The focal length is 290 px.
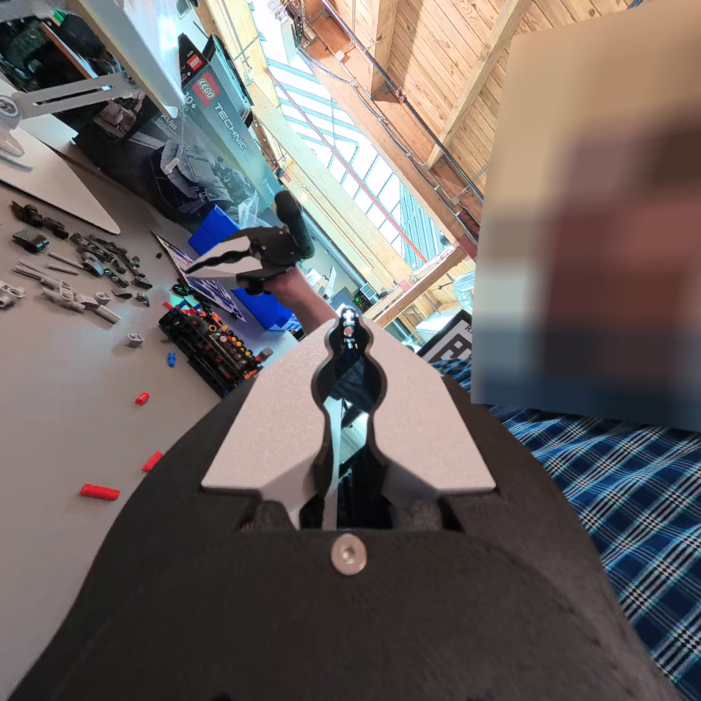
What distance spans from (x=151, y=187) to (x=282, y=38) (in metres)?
4.640

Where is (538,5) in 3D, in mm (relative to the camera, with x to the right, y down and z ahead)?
(1368, -2507, 2138)

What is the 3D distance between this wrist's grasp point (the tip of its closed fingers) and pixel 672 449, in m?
0.254

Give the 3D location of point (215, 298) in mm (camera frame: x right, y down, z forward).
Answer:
(-230, -89, 502)

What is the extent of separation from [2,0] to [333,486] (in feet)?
1.644

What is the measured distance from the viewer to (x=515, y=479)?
0.065m

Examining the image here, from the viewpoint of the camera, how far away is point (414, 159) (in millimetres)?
4082

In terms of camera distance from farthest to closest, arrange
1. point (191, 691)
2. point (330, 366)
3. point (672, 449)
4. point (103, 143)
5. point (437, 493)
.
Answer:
point (103, 143) → point (672, 449) → point (330, 366) → point (437, 493) → point (191, 691)

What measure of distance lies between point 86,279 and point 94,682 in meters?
0.313

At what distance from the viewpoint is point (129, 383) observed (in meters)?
0.210

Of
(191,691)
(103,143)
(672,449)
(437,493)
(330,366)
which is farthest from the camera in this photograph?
(103,143)

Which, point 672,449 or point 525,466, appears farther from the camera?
point 672,449

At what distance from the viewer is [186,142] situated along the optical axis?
1.848ft

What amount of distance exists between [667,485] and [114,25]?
20.73 inches

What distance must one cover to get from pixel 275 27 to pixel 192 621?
5.328 m

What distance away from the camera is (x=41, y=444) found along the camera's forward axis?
138 mm

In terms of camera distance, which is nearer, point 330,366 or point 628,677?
point 628,677

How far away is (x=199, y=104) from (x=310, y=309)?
0.425 metres

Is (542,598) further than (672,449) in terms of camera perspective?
No

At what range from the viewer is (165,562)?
0.052 metres

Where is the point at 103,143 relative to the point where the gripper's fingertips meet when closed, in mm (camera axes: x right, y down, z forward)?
(-420, -336, 348)

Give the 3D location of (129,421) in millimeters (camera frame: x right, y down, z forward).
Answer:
(-141, 45, 187)

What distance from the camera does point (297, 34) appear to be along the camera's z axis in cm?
369.1

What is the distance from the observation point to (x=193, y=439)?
0.242 feet

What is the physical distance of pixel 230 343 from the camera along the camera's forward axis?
327mm

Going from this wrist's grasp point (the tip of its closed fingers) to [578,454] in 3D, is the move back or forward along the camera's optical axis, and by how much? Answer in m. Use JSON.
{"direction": "forward", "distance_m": 0.092}

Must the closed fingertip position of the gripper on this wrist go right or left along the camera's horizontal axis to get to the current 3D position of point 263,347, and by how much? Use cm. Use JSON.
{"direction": "left", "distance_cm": 16.1}
